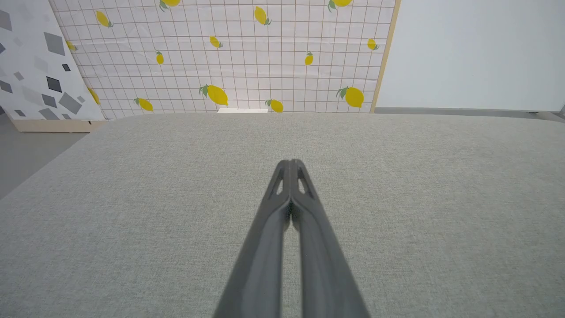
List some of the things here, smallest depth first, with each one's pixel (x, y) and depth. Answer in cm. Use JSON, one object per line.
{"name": "grey diamond patterned board", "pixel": [54, 43], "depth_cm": 81.5}
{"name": "lemon print board", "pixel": [157, 56], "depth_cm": 84.5}
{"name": "white board", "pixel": [481, 54], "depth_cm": 96.5}
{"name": "grey diamond patterned board", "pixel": [66, 100], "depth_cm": 97.5}
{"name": "grey diamond patterned board", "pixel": [47, 113], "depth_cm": 102.1}

